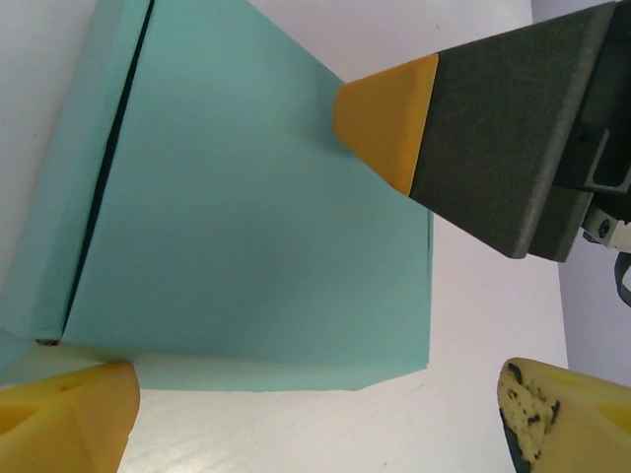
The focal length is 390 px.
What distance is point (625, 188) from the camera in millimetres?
98

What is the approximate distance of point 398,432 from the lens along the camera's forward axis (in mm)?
219

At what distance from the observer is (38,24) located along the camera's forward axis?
0.363 feet

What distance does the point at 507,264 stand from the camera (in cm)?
37.0

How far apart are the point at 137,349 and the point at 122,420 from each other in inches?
0.67

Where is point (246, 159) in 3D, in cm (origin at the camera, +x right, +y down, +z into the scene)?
(-1.9, -2.2, 11.2)

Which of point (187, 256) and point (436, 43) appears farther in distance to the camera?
point (436, 43)

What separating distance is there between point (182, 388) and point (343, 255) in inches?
2.80

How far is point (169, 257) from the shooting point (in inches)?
3.74

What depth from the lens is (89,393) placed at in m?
0.077

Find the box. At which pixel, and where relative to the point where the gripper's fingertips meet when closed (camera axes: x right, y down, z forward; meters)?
[256,217], offset (-0.018, -0.040, 0.020)

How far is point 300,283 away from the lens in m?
0.123

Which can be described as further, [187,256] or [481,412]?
[481,412]

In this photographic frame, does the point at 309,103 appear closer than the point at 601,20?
No

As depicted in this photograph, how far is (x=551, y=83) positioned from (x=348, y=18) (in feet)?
0.544

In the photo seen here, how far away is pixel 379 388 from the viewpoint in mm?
210

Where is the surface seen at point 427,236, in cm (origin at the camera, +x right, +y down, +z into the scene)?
(5.2, 0.0, 17.5)

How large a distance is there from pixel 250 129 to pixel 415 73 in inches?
1.96
